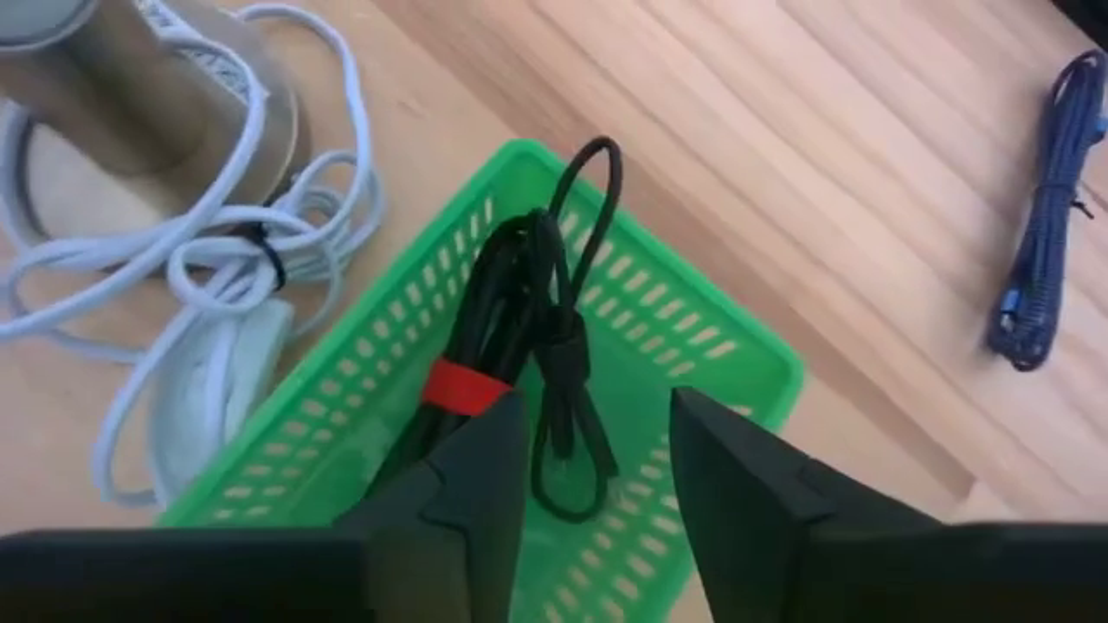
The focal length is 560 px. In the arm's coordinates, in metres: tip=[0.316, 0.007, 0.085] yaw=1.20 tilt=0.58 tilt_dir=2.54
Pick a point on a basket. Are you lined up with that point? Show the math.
Basket: at (695, 353)
Going straight down, the gripper lands at: (553, 417)
Gap right in the picture ~ 0.047 m
Gap up in the picture ~ 0.022 m
Picture right, in the arm's axes = (cos(yaw), sin(yaw)) = (cos(1.20), sin(1.20)) = (0.362, 0.932)
Picture up, in the arm's axes = (-sin(yaw), cos(yaw)) = (-0.932, 0.362)
Move = gap right * picture right + gap up * picture up = 0.047 * (0.362, 0.932) + 0.022 * (-0.932, 0.362) = (-0.003, 0.052) m
New position = tip + move = (0.316, 0.007) + (-0.003, 0.052) = (0.313, 0.059) m
Length of the move = sqrt((-0.003)**2 + 0.052**2) = 0.052 m
Lined up (within 0.02 m)? 0.052 >= 0.02, so no
